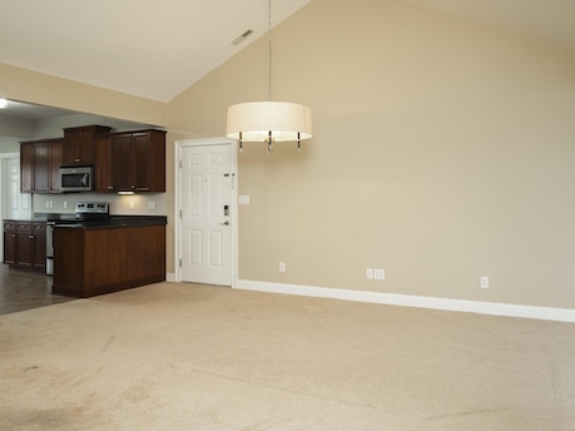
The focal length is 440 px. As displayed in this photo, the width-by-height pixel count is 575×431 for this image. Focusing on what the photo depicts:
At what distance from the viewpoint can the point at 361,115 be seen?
5.58m

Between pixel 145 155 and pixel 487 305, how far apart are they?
17.0 ft

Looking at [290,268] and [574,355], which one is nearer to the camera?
[574,355]

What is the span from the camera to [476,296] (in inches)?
195

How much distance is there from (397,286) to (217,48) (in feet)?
13.0

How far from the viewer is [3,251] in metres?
8.89

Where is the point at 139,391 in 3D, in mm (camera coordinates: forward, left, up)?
(2868, 965, -1149)

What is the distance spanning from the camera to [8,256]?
8446 millimetres

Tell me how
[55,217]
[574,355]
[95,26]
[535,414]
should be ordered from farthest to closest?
[55,217], [95,26], [574,355], [535,414]

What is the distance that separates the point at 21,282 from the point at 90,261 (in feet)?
6.60

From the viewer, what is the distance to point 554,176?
4.62 metres

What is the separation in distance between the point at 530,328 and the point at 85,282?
16.8 ft

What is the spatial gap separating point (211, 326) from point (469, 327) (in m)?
2.55

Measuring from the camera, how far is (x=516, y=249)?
15.7 ft

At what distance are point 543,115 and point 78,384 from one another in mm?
4907

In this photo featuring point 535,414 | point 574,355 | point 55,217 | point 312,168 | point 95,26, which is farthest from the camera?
point 55,217

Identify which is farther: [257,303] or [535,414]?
[257,303]

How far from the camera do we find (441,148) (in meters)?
5.13

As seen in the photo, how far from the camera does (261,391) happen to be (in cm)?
290

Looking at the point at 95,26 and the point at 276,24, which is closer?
the point at 95,26

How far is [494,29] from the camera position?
4.85 m

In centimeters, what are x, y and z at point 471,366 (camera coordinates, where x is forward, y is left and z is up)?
(336, -138, -114)

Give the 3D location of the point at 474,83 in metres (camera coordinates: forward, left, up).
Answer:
(4.97, -2.06, 1.46)
